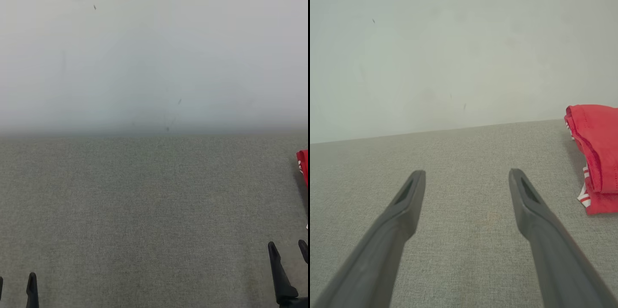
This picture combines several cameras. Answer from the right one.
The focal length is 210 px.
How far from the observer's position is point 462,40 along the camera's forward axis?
0.53m

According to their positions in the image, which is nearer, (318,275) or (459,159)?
(318,275)

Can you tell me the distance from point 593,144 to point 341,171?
391 mm

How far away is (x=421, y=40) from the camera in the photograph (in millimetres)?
546

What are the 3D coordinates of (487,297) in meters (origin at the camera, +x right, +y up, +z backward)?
(0.019, -0.121, -0.166)

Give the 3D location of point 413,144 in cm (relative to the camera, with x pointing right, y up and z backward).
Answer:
(-10.3, 1.8, -43.1)

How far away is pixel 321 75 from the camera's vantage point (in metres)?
0.63

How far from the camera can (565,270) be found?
0.06 m

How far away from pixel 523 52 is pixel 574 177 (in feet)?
1.25

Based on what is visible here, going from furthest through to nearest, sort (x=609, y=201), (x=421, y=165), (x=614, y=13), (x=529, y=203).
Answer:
1. (x=614, y=13)
2. (x=421, y=165)
3. (x=609, y=201)
4. (x=529, y=203)

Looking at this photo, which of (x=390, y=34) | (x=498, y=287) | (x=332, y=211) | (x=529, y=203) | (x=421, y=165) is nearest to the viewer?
(x=529, y=203)

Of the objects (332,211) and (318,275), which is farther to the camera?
(332,211)

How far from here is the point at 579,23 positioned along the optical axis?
0.47 metres

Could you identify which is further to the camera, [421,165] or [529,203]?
[421,165]

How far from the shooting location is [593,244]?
18.4 cm

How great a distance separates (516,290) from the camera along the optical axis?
0.17 m

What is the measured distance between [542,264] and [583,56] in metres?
0.58

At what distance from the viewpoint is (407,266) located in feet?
0.66

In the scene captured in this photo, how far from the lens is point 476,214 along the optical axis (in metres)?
0.24

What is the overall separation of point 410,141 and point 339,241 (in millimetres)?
245

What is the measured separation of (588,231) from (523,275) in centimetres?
8.1

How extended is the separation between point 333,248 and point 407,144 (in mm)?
243

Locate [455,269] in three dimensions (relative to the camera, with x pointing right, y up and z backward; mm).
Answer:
(-9, -109, -190)
